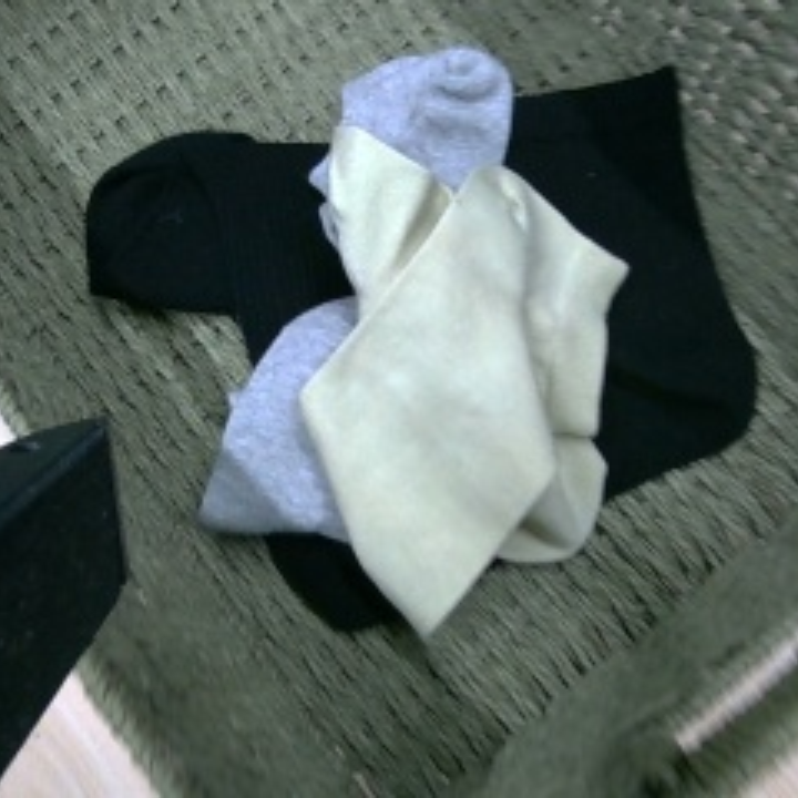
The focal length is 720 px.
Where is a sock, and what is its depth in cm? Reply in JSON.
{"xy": [430, 101], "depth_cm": 26.8}
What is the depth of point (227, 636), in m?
0.236
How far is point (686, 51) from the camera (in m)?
0.259
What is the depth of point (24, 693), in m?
0.070
